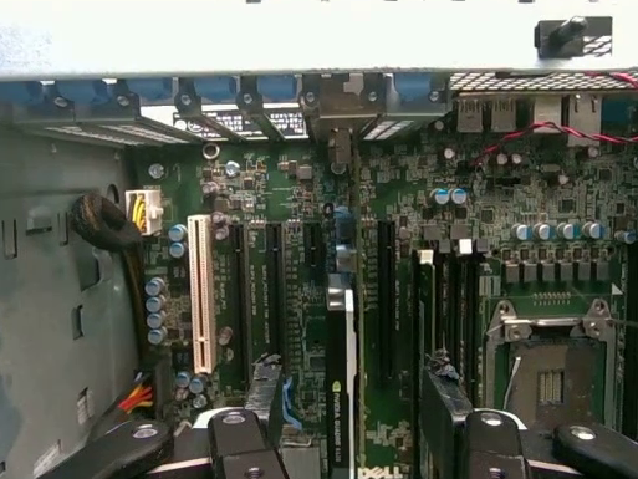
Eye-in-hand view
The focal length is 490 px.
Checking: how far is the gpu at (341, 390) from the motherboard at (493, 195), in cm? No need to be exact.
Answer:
approx 14 cm
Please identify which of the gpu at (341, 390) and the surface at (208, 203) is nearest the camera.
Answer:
the gpu at (341, 390)
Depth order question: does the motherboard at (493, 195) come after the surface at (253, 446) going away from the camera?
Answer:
Yes
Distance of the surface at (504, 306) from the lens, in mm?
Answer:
I'd say 278 mm.
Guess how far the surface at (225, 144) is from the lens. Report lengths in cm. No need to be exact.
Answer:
That's 27 cm.
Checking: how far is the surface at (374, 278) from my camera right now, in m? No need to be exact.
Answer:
Close to 0.28 m.
